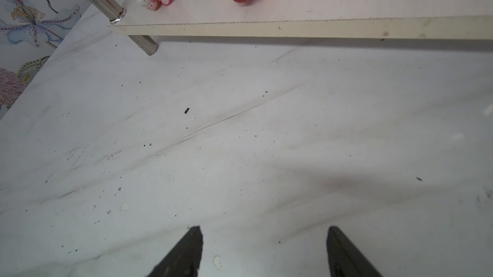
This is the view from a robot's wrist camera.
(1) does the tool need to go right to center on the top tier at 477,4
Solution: yep
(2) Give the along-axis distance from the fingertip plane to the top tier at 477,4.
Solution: I'd say 6.8 centimeters.
